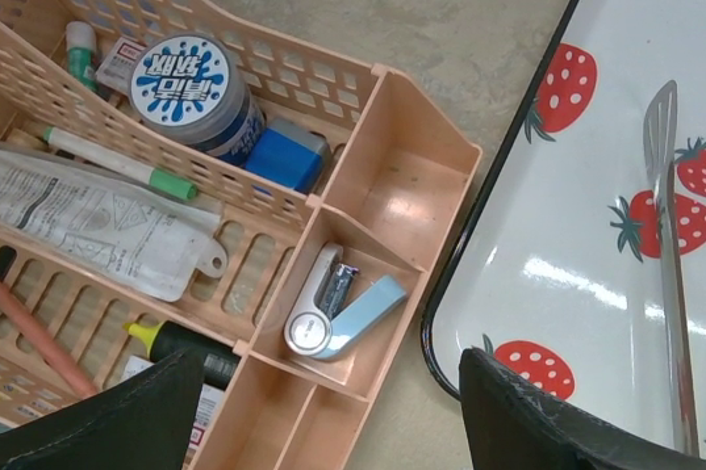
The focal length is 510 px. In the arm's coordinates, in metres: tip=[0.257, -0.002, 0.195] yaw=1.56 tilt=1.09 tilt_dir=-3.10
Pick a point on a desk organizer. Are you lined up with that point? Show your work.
Desk organizer: pixel (387, 204)
Spot straight below the gripper: (363, 384)
Gap right in the picture ≈ 0.015 m
Gap up in the picture ≈ 0.119 m
Picture right, in the arm's axes = (cos(yaw), sin(yaw)) = (cos(1.56), sin(1.56)) = (0.011, 1.000)
Picture up, in the arm's axes = (-sin(yaw), cos(yaw)) = (-1.000, 0.011)
Move = gap right × picture right + gap up × picture up = 0.015 × (0.011, 1.000) + 0.119 × (-1.000, 0.011) = (-0.119, 0.016) m
New position = tip + move = (0.257, -0.002) + (-0.119, 0.016) = (0.138, 0.014) m
Length of the move = √((-0.119)² + 0.016²) = 0.120 m
Lined up (within 0.02 m)? 0.120 ≥ 0.02, so no
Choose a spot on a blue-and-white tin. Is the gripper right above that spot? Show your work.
Blue-and-white tin: pixel (188, 93)
Spot straight below the gripper: (363, 384)
Gap right in the picture ≈ -0.097 m
Gap up in the picture ≈ 0.160 m
Picture right, in the arm's axes = (cos(yaw), sin(yaw)) = (cos(1.56), sin(1.56)) = (0.011, 1.000)
Picture up, in the arm's axes = (-sin(yaw), cos(yaw)) = (-1.000, 0.011)
Move = gap right × picture right + gap up × picture up = -0.097 × (0.011, 1.000) + 0.160 × (-1.000, 0.011) = (-0.161, -0.095) m
New position = tip + move = (0.257, -0.002) + (-0.161, -0.095) = (0.096, -0.097) m
Length of the move = √((-0.161)² + (-0.095)²) = 0.187 m
Lined up (within 0.02 m)? 0.187 ≥ 0.02, so no
